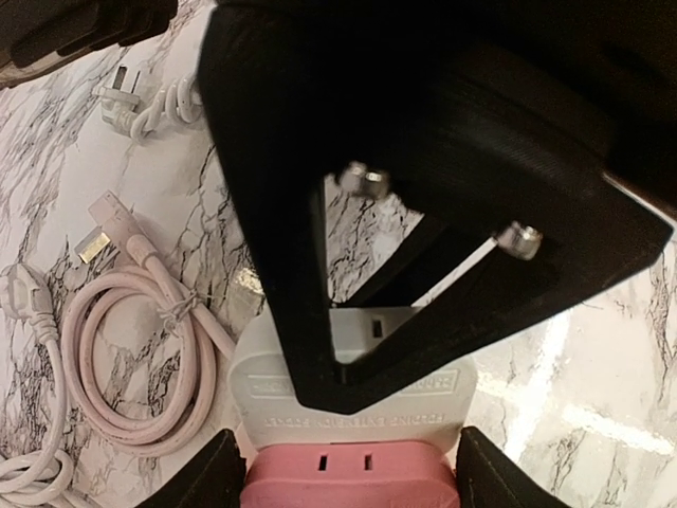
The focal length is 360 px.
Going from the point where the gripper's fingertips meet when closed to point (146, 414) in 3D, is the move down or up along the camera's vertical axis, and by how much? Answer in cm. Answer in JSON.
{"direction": "down", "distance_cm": 2.6}

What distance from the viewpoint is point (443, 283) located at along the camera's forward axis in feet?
0.53

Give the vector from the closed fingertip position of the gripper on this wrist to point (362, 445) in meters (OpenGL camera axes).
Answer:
(0.004, 0.000, -0.001)

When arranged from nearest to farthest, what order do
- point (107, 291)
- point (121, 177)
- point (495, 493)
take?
1. point (495, 493)
2. point (107, 291)
3. point (121, 177)

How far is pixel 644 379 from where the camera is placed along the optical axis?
0.440 ft

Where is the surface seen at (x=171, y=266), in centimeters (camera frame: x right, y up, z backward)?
(-9.0, -0.2, -17.1)

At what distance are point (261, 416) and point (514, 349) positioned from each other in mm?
115

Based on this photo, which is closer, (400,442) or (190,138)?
(400,442)

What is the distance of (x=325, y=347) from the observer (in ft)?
0.22

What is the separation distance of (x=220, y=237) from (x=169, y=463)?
0.392ft

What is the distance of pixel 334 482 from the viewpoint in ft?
0.27

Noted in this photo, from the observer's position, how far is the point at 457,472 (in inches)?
3.40

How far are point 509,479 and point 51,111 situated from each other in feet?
1.24

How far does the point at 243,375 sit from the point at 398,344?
40mm

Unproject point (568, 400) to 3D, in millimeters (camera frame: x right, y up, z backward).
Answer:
(106, -66, -138)

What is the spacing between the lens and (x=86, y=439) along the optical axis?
0.493 ft

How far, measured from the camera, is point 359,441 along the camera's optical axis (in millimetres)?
95

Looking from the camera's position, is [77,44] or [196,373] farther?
[196,373]

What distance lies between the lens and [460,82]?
0.03 metres

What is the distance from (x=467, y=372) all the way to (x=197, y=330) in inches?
4.71

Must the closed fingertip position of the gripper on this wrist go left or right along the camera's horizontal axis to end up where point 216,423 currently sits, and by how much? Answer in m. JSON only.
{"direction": "left", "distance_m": 0.062}

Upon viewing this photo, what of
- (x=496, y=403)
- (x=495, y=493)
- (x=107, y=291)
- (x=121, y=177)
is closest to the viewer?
(x=495, y=493)

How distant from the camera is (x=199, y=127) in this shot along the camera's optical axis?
192 mm

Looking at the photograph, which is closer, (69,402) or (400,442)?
(400,442)

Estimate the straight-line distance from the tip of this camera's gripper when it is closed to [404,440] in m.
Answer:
0.02

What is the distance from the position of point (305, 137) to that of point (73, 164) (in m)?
0.26

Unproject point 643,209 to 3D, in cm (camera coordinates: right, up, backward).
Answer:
(3.8, 0.7, -3.4)
